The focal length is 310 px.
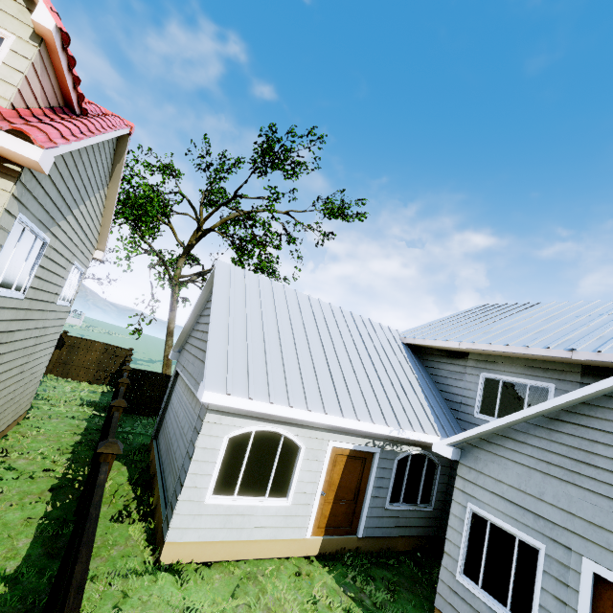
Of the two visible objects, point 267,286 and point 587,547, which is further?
point 267,286

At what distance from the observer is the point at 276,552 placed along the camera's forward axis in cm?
686

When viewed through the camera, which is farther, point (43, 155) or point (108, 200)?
point (108, 200)

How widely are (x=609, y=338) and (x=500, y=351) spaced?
2.41 metres

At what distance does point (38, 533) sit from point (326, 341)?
7356 millimetres

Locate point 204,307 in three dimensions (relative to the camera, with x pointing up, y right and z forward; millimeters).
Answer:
(-48, -3419, 10273)

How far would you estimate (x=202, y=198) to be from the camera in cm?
2158

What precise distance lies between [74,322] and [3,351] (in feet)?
209

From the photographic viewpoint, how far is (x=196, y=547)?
19.9 feet

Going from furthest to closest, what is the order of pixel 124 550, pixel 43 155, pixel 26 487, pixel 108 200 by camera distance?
1. pixel 108 200
2. pixel 26 487
3. pixel 124 550
4. pixel 43 155

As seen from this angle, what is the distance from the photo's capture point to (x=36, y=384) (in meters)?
10.5

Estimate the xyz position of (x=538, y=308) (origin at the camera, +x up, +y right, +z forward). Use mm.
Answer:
(-97, 9443, 12461)

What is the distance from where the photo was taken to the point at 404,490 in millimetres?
8820

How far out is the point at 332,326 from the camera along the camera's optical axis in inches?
402

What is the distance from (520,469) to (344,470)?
3905 mm

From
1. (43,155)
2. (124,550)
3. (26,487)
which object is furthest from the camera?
(26,487)

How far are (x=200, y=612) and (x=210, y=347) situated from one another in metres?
4.52

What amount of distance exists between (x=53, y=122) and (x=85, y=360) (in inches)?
642

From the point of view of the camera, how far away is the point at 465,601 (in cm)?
571

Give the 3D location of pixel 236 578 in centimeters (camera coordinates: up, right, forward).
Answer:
(-536, -138, 603)

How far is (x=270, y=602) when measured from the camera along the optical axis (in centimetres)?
570

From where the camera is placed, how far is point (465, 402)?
9.95 meters

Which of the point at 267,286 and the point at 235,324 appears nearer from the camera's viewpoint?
the point at 235,324
